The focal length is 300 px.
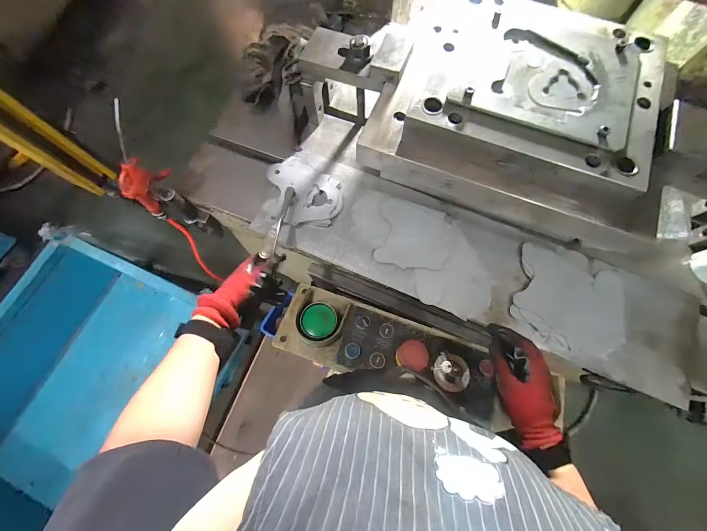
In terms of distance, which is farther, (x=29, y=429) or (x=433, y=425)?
(x=29, y=429)

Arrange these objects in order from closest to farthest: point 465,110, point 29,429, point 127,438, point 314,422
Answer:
point 314,422, point 127,438, point 465,110, point 29,429

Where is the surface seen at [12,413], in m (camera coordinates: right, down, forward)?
(-1.340, 0.580, 1.186)

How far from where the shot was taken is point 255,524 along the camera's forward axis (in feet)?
0.566

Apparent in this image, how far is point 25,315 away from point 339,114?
4.560ft

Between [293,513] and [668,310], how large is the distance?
67.5cm

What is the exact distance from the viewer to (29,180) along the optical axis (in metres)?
1.780

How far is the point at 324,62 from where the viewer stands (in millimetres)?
525

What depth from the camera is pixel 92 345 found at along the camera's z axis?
138.0cm

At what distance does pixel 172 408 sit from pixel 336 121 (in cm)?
60.7

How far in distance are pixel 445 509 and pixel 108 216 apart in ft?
5.945

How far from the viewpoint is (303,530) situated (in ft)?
0.577

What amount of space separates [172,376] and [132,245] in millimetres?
1543

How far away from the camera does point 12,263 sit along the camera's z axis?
151.2 cm

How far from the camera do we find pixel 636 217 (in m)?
0.433

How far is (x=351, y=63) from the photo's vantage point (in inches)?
20.16

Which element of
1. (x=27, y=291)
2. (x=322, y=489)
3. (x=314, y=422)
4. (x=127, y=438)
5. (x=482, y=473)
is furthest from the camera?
(x=27, y=291)

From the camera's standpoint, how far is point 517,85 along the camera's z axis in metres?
0.429

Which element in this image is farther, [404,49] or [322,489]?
[404,49]

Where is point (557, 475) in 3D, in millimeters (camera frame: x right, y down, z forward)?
(240, 246, 354)

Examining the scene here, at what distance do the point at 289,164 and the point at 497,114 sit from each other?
38.4 cm

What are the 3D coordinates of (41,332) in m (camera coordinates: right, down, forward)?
(-1.247, 0.269, 1.208)

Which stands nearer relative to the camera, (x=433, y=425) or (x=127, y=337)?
(x=433, y=425)
